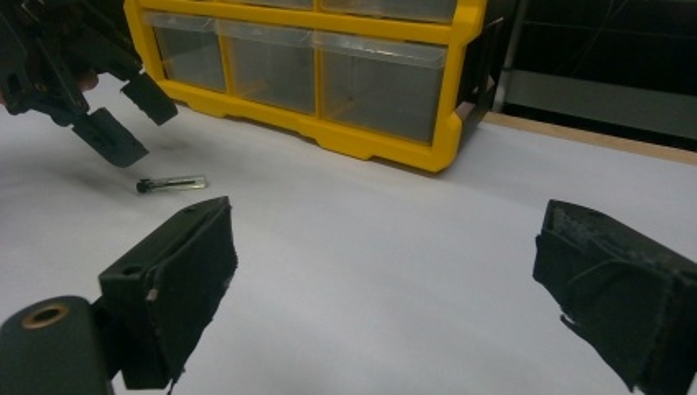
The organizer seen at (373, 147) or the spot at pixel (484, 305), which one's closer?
That would be the spot at pixel (484, 305).
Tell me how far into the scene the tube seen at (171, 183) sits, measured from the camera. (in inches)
Its depth is about 11.2 inches.
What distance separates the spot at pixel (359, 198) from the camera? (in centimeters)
The spot at pixel (359, 198) sits about 28.3 centimeters away.
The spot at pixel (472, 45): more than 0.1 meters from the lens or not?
Yes
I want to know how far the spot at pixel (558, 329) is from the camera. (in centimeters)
The spot at pixel (558, 329) sits about 18.5 centimeters away.
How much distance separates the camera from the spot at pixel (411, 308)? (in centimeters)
About 19.6 centimeters from the camera.
